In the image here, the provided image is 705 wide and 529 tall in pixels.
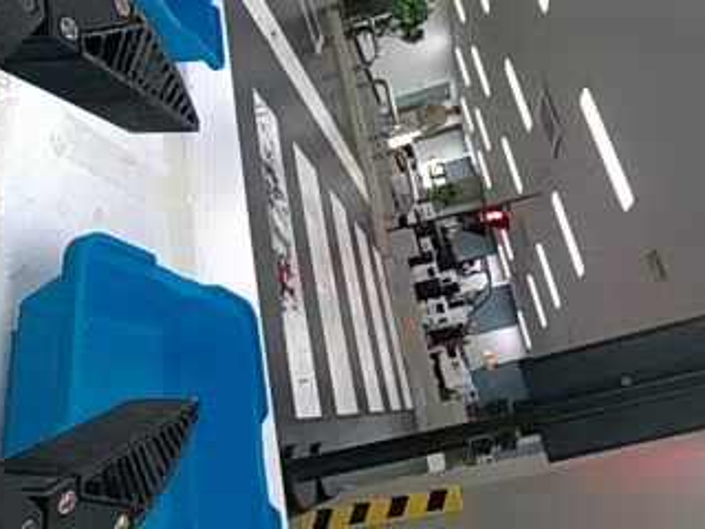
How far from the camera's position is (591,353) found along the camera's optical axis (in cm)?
158.7

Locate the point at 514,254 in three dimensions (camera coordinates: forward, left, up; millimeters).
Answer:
(7631, -2621, 160)

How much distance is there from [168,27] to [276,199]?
274.5cm

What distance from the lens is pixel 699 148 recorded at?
2965 mm

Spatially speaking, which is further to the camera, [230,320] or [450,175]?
[450,175]

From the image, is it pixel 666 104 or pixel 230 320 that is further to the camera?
pixel 666 104

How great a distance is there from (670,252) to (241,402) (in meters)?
4.178

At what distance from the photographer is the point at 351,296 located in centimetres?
456.9

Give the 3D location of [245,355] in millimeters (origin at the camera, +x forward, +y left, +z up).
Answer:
(486, 107, -92)

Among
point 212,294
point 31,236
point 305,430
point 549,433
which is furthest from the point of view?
point 305,430

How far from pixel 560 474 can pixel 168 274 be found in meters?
2.189

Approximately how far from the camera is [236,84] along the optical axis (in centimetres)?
309.5

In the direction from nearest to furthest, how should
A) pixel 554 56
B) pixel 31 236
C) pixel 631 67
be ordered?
pixel 31 236, pixel 631 67, pixel 554 56

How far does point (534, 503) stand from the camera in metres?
2.067

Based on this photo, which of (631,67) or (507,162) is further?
(507,162)

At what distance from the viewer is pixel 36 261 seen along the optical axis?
0.360m

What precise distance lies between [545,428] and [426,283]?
298.32 inches

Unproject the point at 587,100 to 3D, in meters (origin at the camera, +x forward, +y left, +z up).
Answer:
(4.457, -2.247, 1.574)

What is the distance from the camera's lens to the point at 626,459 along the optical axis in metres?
2.021

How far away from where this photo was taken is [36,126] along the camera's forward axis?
15.56 inches

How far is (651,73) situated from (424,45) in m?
4.299

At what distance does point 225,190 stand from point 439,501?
1.989 metres

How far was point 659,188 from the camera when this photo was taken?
3617 millimetres
